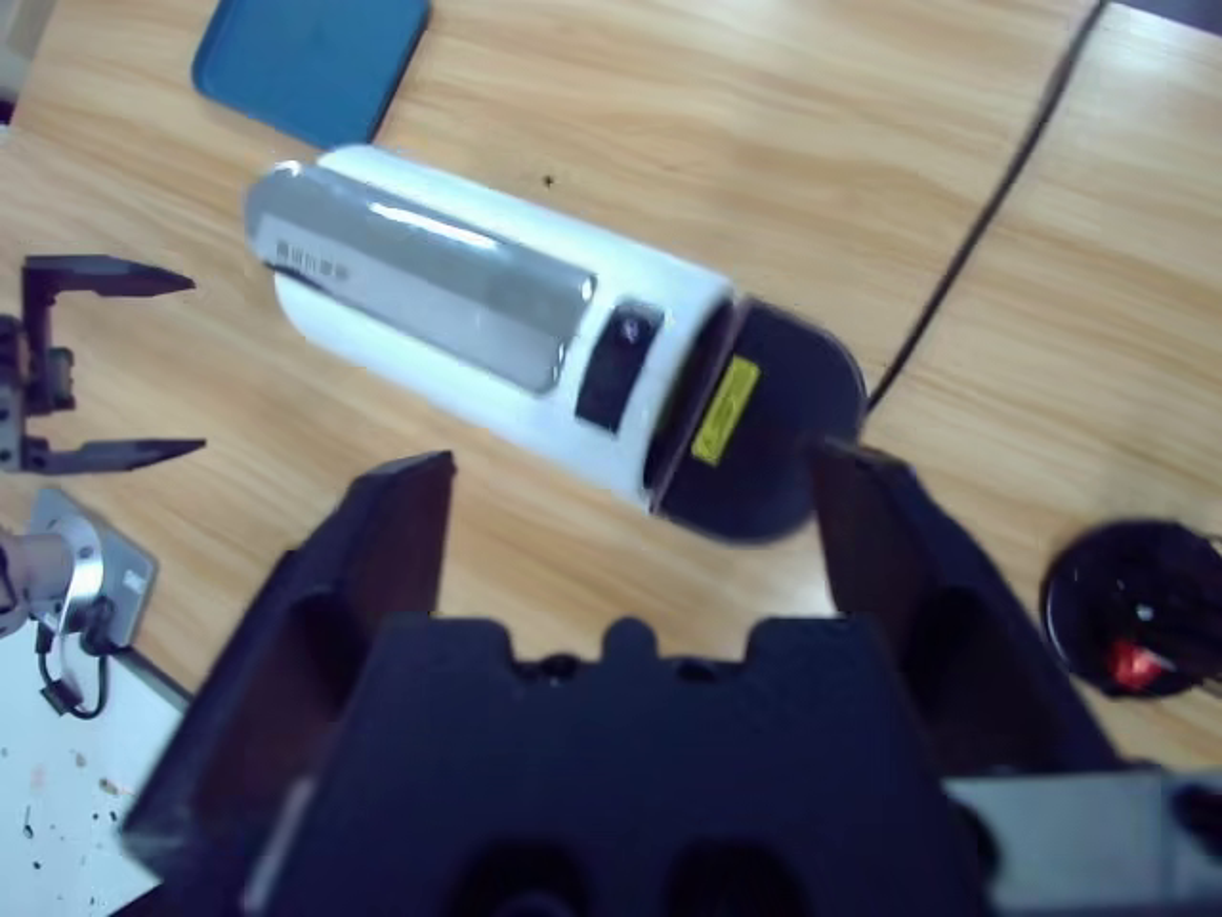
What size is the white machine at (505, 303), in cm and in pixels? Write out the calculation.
Real span ~ 23.3 cm
Edge pixels: (259, 182), (738, 419)
Span in pixels = sqrt((738 - 259)**2 + (419 - 182)**2) = 534 px
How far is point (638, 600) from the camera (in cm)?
43.2
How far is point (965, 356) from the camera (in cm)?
37.7
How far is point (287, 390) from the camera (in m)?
0.515
